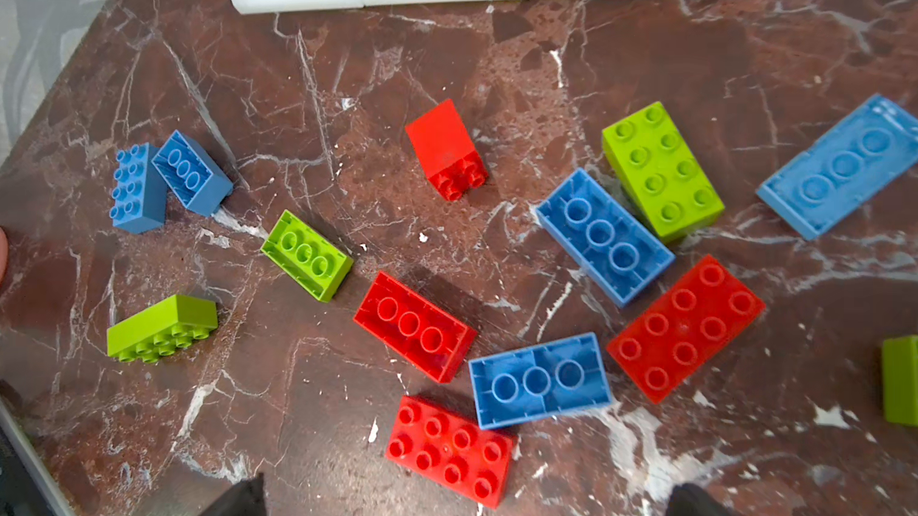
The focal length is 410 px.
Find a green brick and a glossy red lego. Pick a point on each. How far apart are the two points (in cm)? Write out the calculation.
Green brick: pixel (671, 192), depth ≈ 20.4 cm
Glossy red lego: pixel (699, 315), depth ≈ 18.9 cm
Offset in the image plane ≈ 5.6 cm
Depth offset = 20.4 - 18.9 = 1.5 cm
Straight-line distance = √(offset in the image plane² + depth offset²) = √(5.6² + 1.5²) = 5.8 cm
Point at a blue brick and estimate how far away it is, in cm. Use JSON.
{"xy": [877, 141], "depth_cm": 18.9}
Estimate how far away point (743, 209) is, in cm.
21.0
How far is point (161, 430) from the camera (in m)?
0.292
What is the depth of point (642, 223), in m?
0.221
